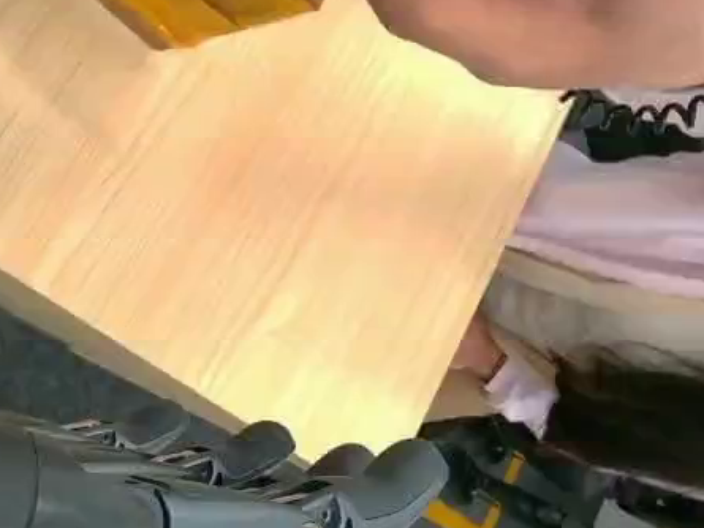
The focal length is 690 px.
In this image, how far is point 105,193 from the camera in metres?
0.37

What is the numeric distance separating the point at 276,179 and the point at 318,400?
17.5 cm

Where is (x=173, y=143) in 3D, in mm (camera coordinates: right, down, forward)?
(-107, -72, 398)

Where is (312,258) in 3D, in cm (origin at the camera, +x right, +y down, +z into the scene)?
(-3.0, -0.4, 49.9)

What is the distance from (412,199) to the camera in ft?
1.90

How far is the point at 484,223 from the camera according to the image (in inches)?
26.16

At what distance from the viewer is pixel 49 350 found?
113.3cm

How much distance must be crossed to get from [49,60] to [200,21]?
8.3 cm

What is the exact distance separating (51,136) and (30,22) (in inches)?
2.23

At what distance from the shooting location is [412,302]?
0.60 metres

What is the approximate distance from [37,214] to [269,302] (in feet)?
0.59

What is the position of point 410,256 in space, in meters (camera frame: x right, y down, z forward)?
(0.046, -0.005, 0.587)

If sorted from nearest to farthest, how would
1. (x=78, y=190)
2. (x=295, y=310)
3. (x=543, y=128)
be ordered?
(x=78, y=190) < (x=295, y=310) < (x=543, y=128)

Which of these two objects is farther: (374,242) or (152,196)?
(374,242)

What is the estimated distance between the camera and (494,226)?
0.68m

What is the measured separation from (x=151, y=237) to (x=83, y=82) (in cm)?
9.5

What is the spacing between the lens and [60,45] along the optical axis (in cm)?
33.9

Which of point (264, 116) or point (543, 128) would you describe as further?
point (543, 128)

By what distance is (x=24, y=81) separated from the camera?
12.87 inches

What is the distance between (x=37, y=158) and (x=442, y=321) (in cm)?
39.7

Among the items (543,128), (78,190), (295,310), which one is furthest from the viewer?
(543,128)

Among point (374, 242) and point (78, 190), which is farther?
point (374, 242)

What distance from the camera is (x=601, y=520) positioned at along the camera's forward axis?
2.05m
